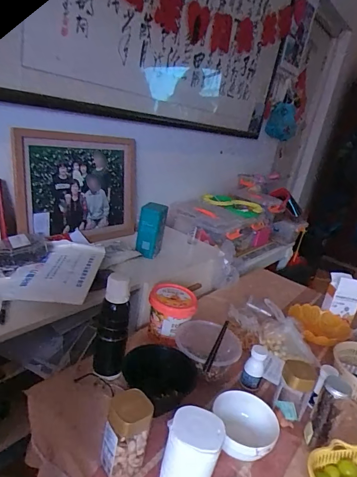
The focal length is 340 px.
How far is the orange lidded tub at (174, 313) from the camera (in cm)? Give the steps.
Edge pixels: (172, 283), (172, 343)
Real size ≈ 17.5 cm
Size in the image = 343 - 283 = 60 px
Distance from the camera = focal length · real size / size in the image = 340 · 17.5 / 60 = 99.2 cm
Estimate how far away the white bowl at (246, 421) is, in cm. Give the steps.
Edge pixels: (246, 391), (246, 461)
Real size ≈ 14.5 cm
Size in the image = 461 - 391 = 70 px
Distance from the camera = focal length · real size / size in the image = 340 · 14.5 / 70 = 70.4 cm
